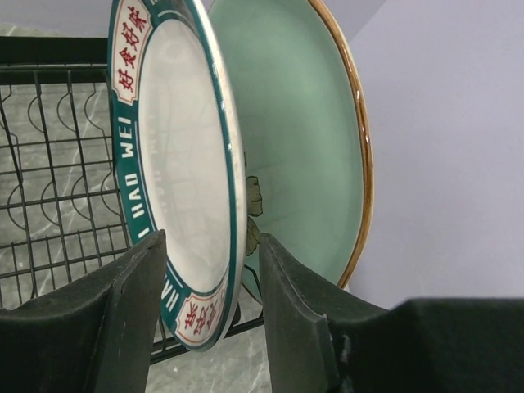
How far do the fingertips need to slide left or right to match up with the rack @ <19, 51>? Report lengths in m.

0.261 meters to the left, approximately.

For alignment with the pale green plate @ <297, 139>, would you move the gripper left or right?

Right!

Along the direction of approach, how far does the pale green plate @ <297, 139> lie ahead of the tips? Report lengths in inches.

I'd say 2.1 inches.

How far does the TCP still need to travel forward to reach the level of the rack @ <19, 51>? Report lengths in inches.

The rack @ <19, 51> is 13.8 inches ahead.

